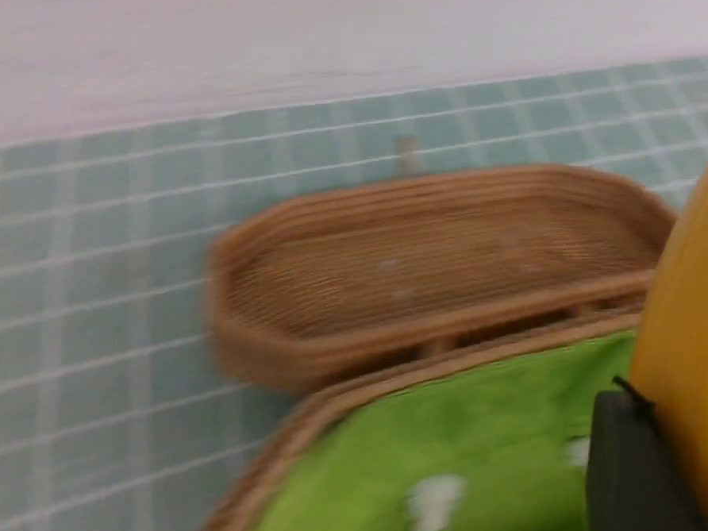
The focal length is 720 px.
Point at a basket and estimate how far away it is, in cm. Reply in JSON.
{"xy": [375, 275], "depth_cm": 45.6}
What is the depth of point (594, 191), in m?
0.504
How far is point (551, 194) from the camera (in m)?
0.511
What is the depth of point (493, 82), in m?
0.643
